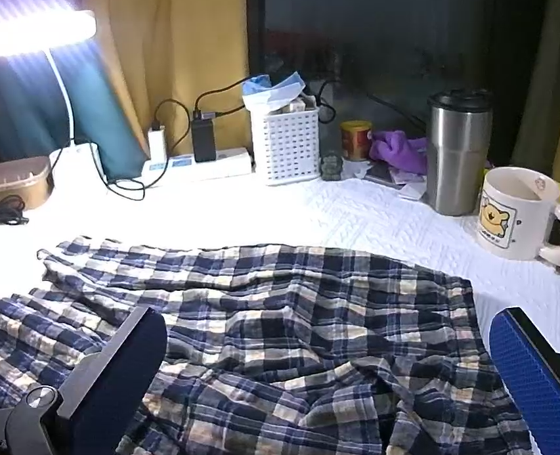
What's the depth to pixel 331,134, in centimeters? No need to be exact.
I'd say 74 centimeters.
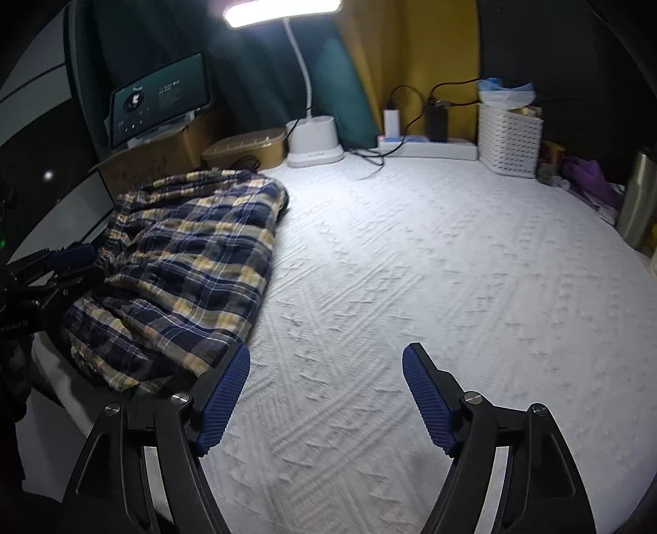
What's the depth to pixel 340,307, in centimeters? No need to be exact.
I'd say 20 centimeters.
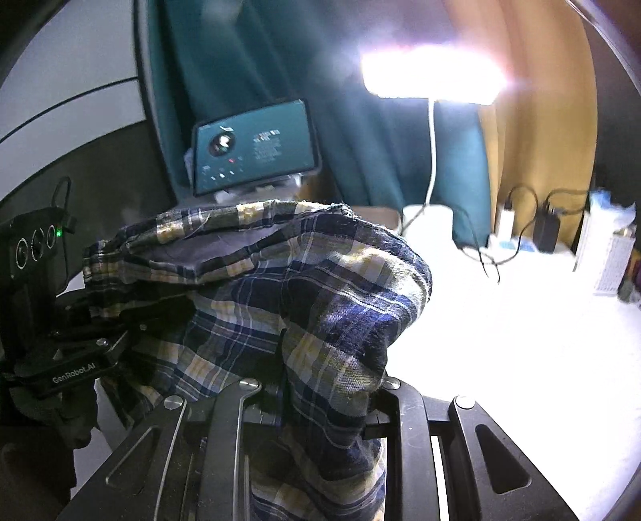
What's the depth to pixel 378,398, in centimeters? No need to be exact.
I'd say 8 centimeters.
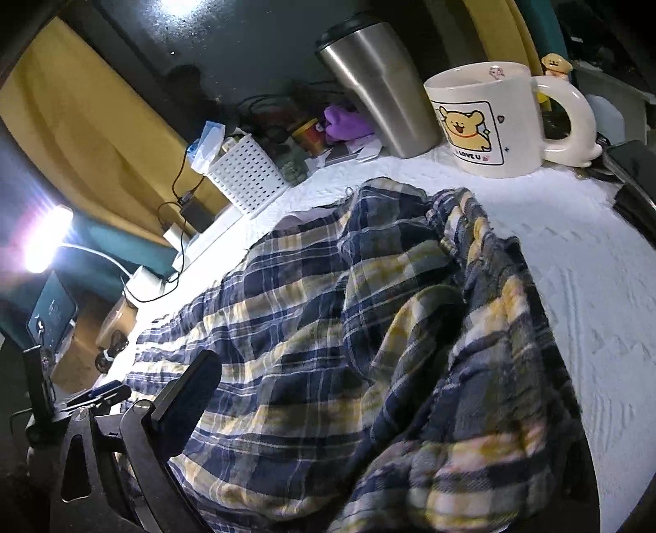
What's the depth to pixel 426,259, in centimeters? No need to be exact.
I'd say 11 centimeters.
